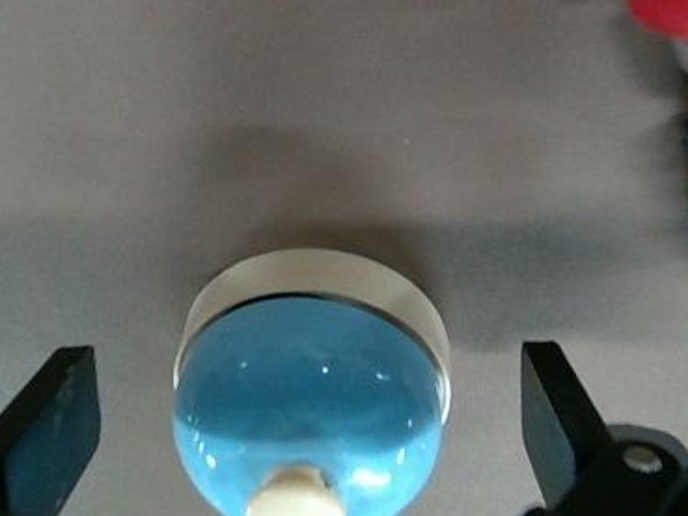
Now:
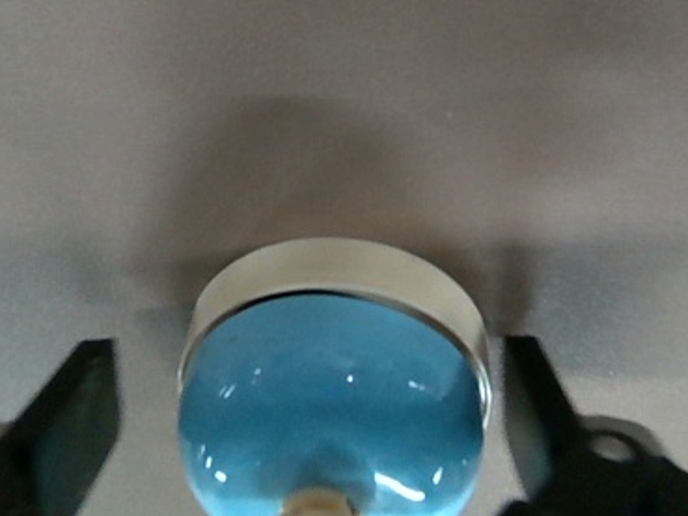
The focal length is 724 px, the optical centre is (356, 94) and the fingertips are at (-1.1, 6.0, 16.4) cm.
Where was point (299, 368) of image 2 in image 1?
[279, 362]
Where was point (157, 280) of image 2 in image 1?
[156, 286]
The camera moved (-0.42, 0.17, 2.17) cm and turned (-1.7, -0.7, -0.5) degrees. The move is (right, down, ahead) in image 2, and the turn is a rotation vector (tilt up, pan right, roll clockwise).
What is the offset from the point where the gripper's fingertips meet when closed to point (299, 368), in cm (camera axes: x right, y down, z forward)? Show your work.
In image 1: (279, 362)
Lens distortion: small
Corrected for the turn = (279, 362) rotated by (1.7, 0.7, 0.5) degrees = (286, 337)
Shift in y = 337 - 368 = -31 px
Pixels from centre = 337 - 94 = 243 px
Depth = (focal length · move down - pixels from centre · move ahead) / shift = (724 · 0.17 - 243 · 2.17) / (-31) = (123.08 - 527.31) / (-31) = -404.23 / (-31) = 13.0 cm
Right of the camera = (x - centre x) · depth / focal length = (299 - 356) · 13.0 / 724 = -1.0 cm
Down from the camera = (y - centre y) · depth / focal length = (368 - 94) · 13.0 / 724 = 4.9 cm
From the fingertips = (right, down, depth) - fingertips = (-1.0, 4.9, 13.0) - (-1.1, 6.0, 16.4) = (0.1, -1.1, -3.4) cm
Between the fingers? maybe
